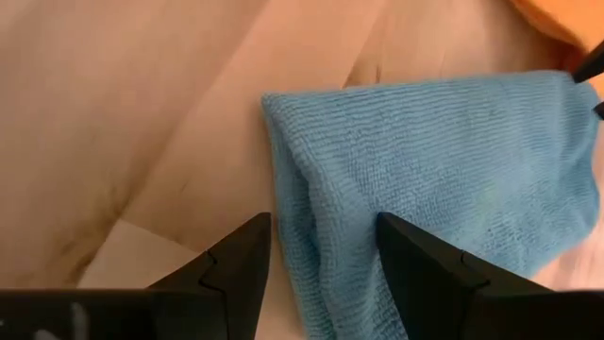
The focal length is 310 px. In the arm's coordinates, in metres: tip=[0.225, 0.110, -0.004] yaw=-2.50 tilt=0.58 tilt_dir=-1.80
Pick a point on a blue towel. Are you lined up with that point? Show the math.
Blue towel: pixel (458, 154)
Where the gripper would land: (330, 223)
Error right in the image ≈ 0.063 m
Error up in the image ≈ 0.027 m
Image right, in the arm's axes = (cos(yaw), sin(yaw)) = (cos(-2.50), sin(-2.50)) = (-0.801, -0.598)
Image up, in the arm's axes = (-sin(yaw), cos(yaw)) = (0.598, -0.801)
Move = error right × image right + error up × image up = 0.063 × (-0.801, -0.598) + 0.027 × (0.598, -0.801) = (-0.034, -0.059) m
Target = tip + move = (0.225, 0.110) + (-0.034, -0.059) = (0.191, 0.051) m
Distance to move = √((-0.034)² + (-0.059)²) = 0.068 m
Lined up (within 0.02 m)? 0.068 ≥ 0.02, so no
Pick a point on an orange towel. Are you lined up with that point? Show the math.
Orange towel: pixel (567, 19)
Where the gripper would land: (330, 223)
Error right in the image ≈ 0.162 m
Error up in the image ≈ 0.109 m
Image right, in the arm's axes = (cos(yaw), sin(yaw)) = (cos(-2.50), sin(-2.50)) = (-0.801, -0.598)
Image up, in the arm's axes = (-sin(yaw), cos(yaw)) = (0.598, -0.801)
Move = error right × image right + error up × image up = 0.162 × (-0.801, -0.598) + 0.109 × (0.598, -0.801) = (-0.065, -0.184) m
Target = tip + move = (0.225, 0.110) + (-0.065, -0.184) = (0.160, -0.074) m
Distance to move = √((-0.065)² + (-0.184)²) = 0.195 m
Lined up (within 0.02 m)? 0.195 ≥ 0.02, so no
